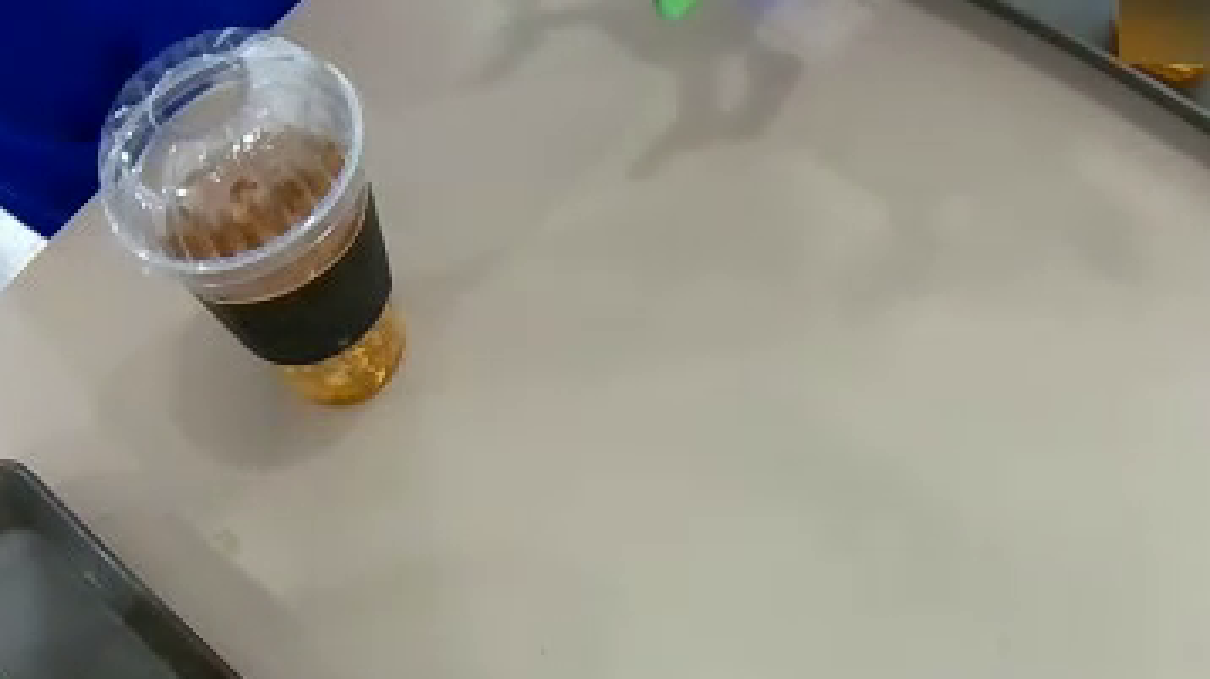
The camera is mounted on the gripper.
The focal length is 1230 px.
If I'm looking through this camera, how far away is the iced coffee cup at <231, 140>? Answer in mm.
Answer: 378 millimetres.
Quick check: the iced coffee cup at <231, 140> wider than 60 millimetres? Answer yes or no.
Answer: Yes.
